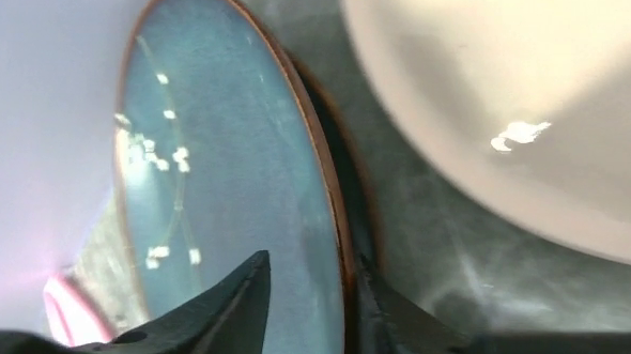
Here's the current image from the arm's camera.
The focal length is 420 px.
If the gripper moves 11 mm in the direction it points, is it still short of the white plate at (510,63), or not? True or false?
true
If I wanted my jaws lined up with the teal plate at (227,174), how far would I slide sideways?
About 43 mm to the left, I think.
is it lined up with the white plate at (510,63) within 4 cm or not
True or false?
false
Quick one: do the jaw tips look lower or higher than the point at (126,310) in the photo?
The jaw tips are higher in the photo.
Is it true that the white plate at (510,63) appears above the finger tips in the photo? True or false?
True.
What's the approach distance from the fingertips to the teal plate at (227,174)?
About 67 mm along the axis.
